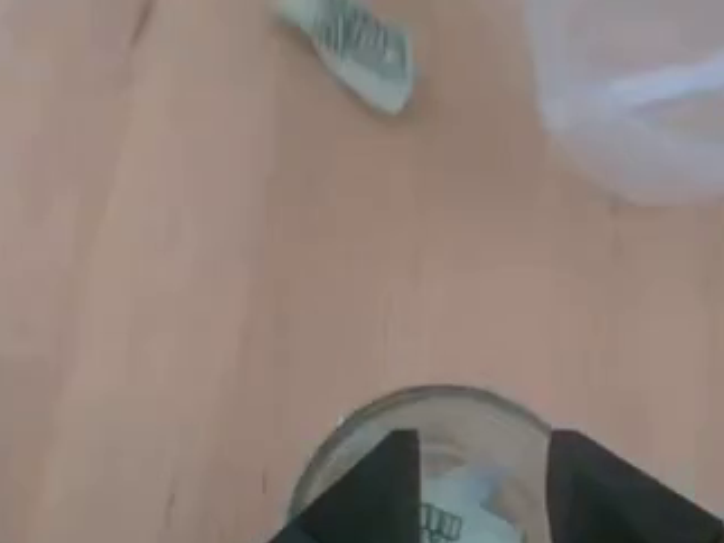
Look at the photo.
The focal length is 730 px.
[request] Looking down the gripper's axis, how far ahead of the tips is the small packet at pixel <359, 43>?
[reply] 0.170 metres
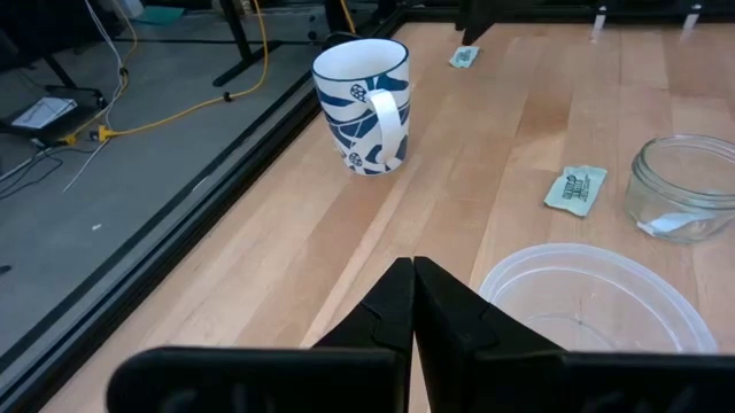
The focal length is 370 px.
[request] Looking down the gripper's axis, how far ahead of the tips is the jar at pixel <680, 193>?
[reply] 0.140 metres
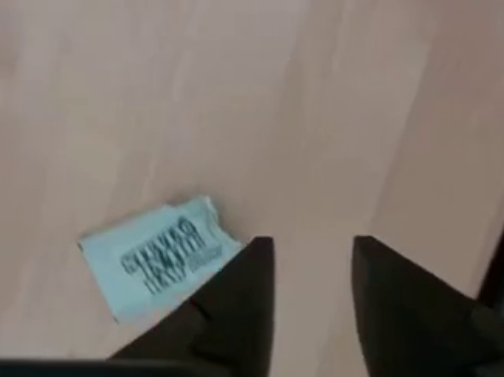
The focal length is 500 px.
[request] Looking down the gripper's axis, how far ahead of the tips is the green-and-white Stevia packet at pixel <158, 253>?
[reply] 0.070 metres
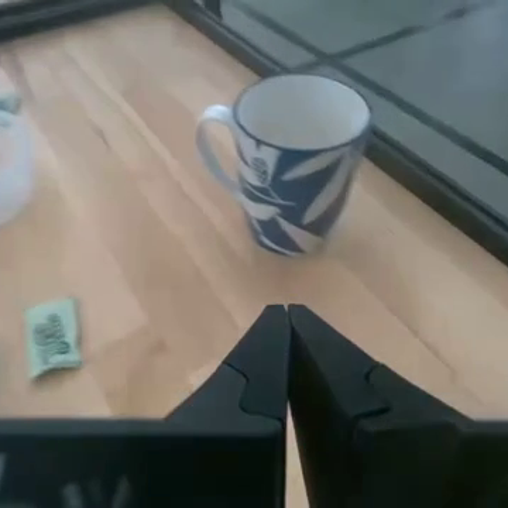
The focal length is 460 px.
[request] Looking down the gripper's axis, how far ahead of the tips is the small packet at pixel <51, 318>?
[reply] 0.181 metres
